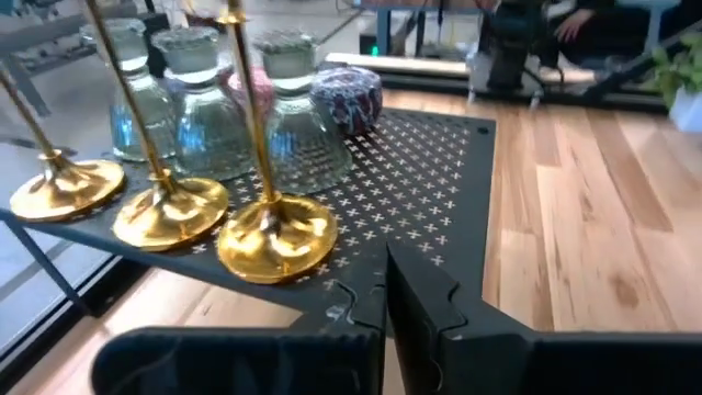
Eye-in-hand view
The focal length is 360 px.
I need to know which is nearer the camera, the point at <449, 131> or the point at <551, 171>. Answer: The point at <449, 131>
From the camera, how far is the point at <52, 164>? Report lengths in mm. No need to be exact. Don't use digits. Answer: Two hundred twenty-eight millimetres
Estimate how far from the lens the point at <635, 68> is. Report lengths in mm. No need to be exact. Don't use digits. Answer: Five hundred fifty-eight millimetres
